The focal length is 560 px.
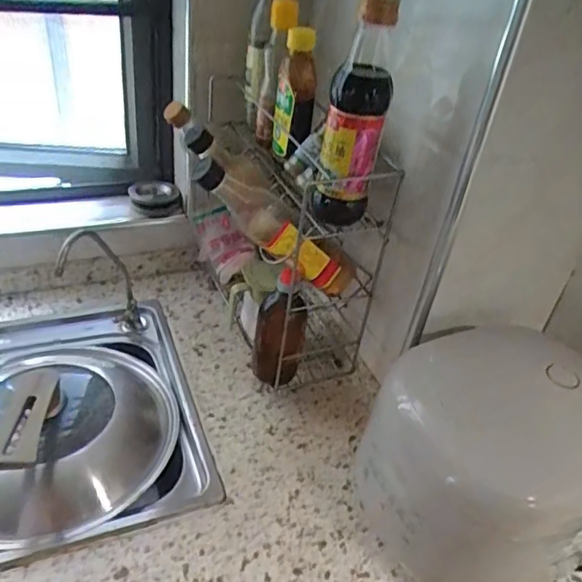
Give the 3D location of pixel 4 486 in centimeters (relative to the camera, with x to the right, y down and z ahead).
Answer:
(-33.5, 22.8, 64.9)

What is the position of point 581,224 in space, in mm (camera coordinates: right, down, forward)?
(365, -84, 697)

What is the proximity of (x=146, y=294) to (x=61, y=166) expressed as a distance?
11.55 inches

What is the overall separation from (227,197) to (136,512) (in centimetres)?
37.6

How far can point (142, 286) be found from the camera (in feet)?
3.227

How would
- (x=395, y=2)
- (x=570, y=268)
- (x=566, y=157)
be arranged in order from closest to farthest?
(x=395, y=2), (x=566, y=157), (x=570, y=268)

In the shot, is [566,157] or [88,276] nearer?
[566,157]

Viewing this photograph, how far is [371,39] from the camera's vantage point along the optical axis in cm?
55.3

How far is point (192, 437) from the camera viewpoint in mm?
732

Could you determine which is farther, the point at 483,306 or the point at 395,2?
the point at 483,306

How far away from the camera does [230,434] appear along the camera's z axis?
74.5 cm

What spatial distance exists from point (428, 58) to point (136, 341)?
0.582 m

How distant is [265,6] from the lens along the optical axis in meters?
0.766

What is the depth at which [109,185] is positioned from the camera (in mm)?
1020

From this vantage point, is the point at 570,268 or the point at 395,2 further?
the point at 570,268

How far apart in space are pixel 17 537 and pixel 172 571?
0.173 meters

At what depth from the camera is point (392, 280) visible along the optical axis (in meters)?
0.745

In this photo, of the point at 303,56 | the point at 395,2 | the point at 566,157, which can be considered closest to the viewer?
the point at 395,2

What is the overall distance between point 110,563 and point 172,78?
77.9 cm

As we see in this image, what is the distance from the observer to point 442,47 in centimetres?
68.1

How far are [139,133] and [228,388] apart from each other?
0.614 m

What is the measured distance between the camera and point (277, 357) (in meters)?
0.740

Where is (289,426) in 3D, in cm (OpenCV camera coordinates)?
(-0.3, 18.7, 77.0)
